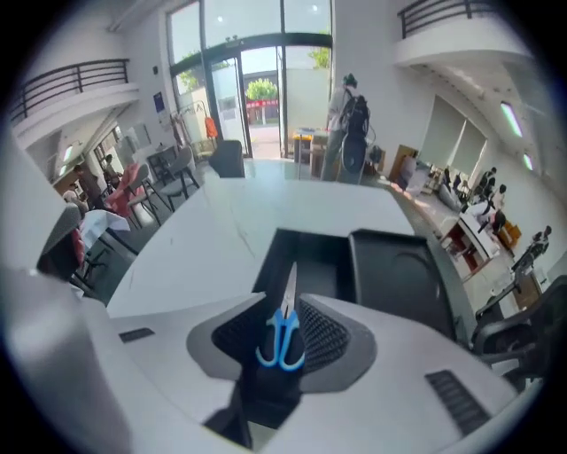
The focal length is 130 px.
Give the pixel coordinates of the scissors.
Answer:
[282, 337]

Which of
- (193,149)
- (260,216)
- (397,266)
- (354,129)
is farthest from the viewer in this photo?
(193,149)

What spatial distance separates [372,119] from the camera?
198.7 cm

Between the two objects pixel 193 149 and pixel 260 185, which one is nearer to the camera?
pixel 260 185

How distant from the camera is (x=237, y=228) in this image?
1.062 ft

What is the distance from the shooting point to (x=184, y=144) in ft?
8.46

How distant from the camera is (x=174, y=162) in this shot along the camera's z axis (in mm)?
1347

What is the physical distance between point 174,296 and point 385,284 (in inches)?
14.28

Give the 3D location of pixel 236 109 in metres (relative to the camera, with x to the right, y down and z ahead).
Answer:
(-1.081, -2.597, 2.257)

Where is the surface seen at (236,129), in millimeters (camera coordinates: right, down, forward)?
(-1151, -2291, 2602)

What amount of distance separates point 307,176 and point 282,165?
2.420ft

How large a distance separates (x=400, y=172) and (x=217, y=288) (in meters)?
4.01

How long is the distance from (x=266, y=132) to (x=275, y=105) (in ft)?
2.04

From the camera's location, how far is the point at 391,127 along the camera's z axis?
200.4 centimetres

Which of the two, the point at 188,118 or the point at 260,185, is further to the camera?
the point at 188,118

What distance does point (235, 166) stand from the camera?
99.7 centimetres

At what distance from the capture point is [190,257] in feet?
0.86

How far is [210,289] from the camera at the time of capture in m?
0.22

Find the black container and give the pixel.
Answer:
(306,253)
